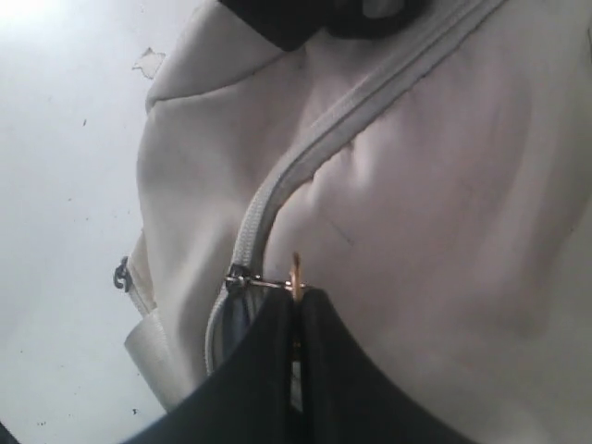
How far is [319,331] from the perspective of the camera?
0.303ft

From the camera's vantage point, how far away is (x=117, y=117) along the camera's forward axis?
0.331 meters

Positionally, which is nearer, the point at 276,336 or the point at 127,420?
the point at 276,336

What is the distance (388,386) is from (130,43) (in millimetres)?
329

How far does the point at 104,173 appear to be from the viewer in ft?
1.073

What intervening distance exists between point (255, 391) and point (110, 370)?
27.5 centimetres

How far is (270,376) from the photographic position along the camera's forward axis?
0.252ft

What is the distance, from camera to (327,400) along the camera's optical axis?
0.070 metres

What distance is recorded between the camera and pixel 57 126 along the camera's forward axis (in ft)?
1.127

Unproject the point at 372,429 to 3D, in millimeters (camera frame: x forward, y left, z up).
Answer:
(62, -10, -30)

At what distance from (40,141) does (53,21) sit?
0.095m

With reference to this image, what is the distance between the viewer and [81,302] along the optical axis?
1.048 feet

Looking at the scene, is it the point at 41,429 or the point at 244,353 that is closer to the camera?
the point at 244,353

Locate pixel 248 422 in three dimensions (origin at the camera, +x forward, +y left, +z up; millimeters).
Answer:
(63, 6, -30)

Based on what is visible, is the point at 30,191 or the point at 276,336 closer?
the point at 276,336

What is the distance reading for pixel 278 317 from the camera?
0.098 metres

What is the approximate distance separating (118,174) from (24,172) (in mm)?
82
